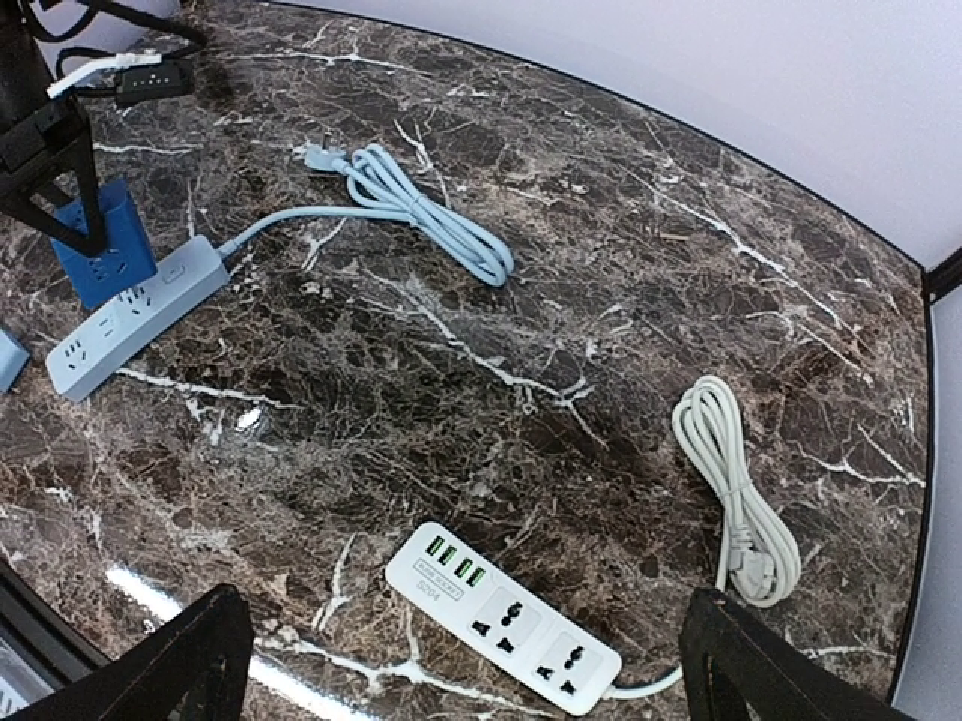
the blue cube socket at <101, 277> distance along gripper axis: 21.4 centimetres
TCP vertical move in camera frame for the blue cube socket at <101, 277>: Up
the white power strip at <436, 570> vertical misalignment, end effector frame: 15.2 centimetres down
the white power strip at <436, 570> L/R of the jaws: Left
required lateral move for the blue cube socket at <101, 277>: Left
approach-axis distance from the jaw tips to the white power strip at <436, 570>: 14.8 centimetres
